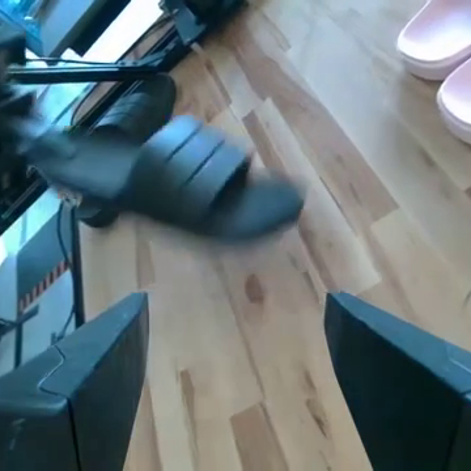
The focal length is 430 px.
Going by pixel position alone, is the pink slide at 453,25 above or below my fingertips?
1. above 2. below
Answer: 1
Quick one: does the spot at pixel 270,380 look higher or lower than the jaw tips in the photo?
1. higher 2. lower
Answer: 2
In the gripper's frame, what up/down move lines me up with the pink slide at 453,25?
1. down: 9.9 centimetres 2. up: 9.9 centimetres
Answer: 2
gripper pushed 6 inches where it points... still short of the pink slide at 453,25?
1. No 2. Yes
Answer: 2
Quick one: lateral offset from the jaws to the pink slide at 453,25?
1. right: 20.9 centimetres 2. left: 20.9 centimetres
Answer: 1
